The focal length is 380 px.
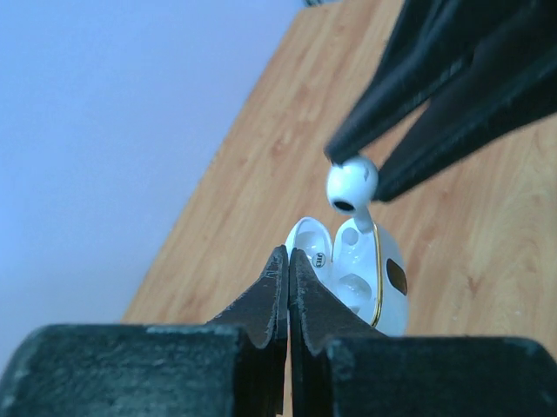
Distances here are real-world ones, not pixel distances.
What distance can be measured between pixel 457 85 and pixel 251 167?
1.854 feet

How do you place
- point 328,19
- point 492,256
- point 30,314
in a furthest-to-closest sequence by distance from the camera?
point 328,19, point 30,314, point 492,256

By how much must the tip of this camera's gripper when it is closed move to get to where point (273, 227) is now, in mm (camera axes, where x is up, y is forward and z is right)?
(-8, 398, -11)

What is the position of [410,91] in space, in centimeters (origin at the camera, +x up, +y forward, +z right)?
(2.9, 9.1, 3.2)

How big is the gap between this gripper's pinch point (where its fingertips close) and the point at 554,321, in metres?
0.29

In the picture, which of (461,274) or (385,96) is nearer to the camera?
(385,96)

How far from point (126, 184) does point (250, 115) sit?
26.2 centimetres

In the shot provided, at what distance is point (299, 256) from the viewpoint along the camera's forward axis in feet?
0.43

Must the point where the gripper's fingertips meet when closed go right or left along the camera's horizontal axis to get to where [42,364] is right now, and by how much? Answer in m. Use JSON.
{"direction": "left", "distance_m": 0.026}

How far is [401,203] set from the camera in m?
0.45

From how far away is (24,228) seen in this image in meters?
0.52

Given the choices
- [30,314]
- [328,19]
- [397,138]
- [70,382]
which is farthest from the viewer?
[328,19]

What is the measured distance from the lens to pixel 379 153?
51.2 cm

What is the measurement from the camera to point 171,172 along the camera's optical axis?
2.195 ft

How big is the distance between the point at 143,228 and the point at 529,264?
21.91 inches

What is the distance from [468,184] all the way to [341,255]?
32.6 cm

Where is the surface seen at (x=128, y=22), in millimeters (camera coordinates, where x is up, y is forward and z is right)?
(283, 577, -227)

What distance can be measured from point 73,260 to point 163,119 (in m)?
0.26

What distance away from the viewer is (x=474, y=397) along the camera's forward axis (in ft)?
0.10

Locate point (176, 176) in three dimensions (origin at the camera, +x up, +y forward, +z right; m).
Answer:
(0.056, 0.678, -0.181)

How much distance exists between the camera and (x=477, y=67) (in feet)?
0.28

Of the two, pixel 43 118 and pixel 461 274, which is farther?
pixel 43 118

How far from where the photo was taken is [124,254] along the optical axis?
24.79 inches

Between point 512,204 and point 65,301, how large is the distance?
613 mm

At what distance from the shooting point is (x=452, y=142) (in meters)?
0.09

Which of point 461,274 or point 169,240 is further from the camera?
point 169,240

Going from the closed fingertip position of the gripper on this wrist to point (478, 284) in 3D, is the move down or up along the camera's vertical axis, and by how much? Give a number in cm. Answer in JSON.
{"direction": "down", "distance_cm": 5.6}
